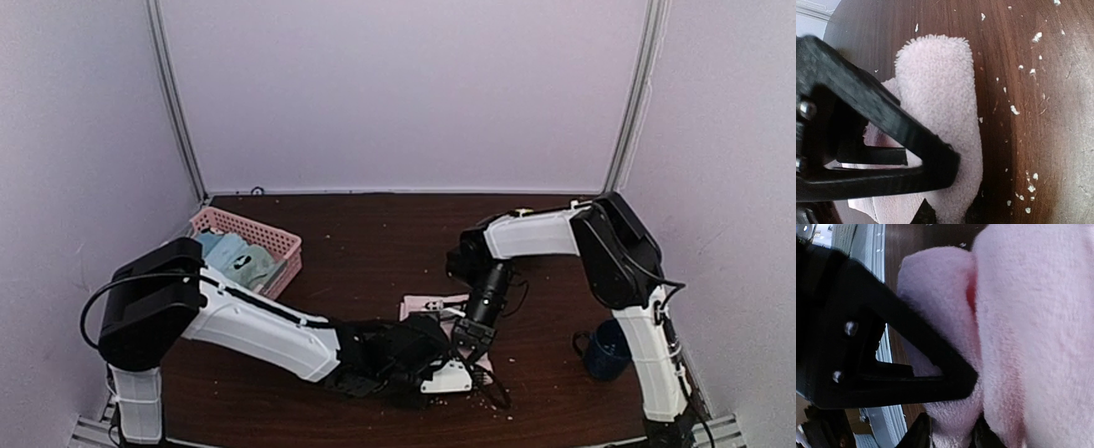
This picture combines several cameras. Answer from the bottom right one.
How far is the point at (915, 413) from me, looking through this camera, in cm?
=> Around 19.0 cm
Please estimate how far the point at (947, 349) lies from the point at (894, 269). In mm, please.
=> Around 169 mm
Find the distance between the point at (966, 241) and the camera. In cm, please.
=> Around 9.6 cm
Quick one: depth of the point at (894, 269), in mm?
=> Around 190 mm
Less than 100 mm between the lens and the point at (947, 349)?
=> Yep
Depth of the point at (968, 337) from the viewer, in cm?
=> Around 6.9 cm
